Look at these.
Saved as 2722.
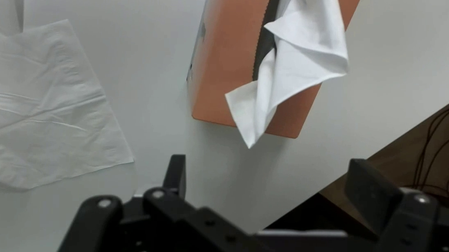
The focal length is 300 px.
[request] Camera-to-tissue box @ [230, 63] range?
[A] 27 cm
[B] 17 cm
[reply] [A]
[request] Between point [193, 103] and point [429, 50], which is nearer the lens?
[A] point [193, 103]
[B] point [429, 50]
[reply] [A]
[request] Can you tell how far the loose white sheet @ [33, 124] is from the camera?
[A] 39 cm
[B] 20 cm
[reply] [A]
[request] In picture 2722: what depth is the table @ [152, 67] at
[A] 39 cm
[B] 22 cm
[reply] [A]
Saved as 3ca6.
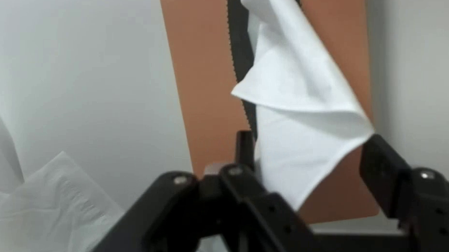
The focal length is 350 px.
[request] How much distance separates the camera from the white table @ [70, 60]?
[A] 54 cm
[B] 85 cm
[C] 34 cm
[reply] [C]
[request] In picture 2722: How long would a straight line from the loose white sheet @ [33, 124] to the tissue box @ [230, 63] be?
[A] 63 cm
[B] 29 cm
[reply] [B]
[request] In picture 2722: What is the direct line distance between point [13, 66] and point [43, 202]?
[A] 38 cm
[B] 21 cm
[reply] [B]
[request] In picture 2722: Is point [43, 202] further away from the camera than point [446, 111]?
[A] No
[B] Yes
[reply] [A]
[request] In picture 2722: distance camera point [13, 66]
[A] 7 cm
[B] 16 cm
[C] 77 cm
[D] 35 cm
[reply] [D]
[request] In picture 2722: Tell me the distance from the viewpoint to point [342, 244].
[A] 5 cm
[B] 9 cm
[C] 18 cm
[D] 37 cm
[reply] [B]
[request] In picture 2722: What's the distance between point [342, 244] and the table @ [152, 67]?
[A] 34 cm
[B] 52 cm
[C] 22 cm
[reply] [A]
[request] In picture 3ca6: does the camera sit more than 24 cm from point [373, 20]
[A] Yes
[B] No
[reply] [A]
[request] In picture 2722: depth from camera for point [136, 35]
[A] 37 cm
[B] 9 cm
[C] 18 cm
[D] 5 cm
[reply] [A]
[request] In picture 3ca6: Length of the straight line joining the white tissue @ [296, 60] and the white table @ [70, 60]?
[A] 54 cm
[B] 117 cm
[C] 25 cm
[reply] [C]
